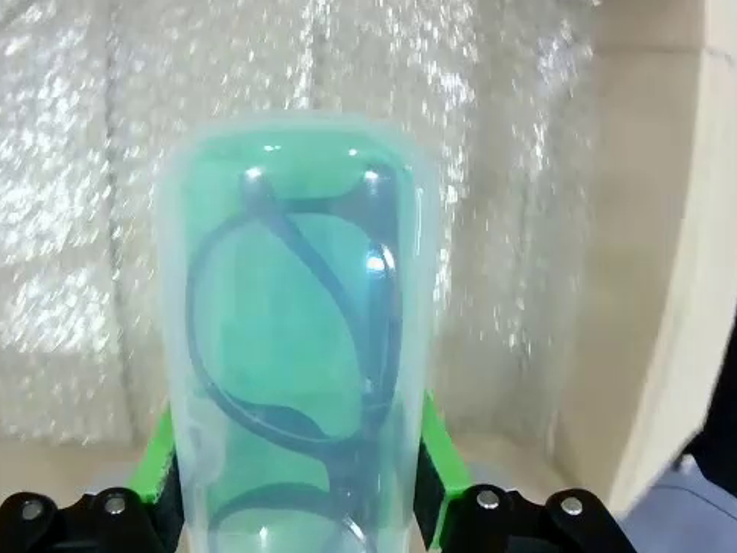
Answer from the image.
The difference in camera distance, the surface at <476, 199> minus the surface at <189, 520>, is 134 millimeters.
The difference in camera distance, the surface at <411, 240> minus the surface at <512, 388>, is -162 millimeters.
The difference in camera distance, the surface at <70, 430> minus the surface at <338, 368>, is 139 millimeters.
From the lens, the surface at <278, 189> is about 102 millimeters away.
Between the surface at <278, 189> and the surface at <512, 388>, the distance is 205 millimeters.
